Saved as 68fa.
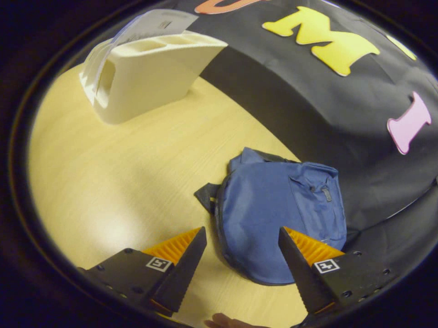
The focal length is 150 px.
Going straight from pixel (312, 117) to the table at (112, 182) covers 55.7 centimeters.
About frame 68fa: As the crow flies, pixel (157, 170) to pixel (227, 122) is 26.9 centimeters.
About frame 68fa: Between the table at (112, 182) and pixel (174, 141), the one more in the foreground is the table at (112, 182).
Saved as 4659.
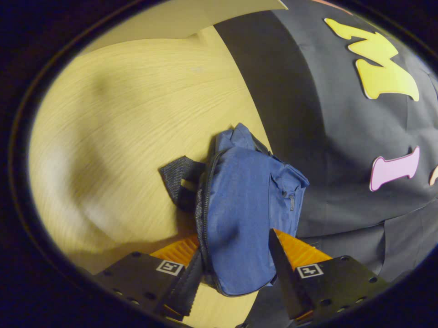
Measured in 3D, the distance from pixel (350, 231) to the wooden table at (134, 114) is 103.2 centimeters.
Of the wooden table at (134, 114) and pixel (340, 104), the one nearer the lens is the wooden table at (134, 114).
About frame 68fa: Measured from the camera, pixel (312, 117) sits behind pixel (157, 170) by 18.2 centimeters.
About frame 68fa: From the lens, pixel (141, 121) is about 26.6 centimeters away.
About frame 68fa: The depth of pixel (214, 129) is 36.5 centimeters.
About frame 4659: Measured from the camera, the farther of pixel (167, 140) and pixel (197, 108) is pixel (197, 108).
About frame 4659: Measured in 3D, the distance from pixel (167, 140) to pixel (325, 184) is 57.3 centimeters.
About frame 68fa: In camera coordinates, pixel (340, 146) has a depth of 40.0 centimeters.
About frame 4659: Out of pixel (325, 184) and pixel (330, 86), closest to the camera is pixel (330, 86).
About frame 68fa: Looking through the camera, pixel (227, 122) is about 41.7 centimeters away.
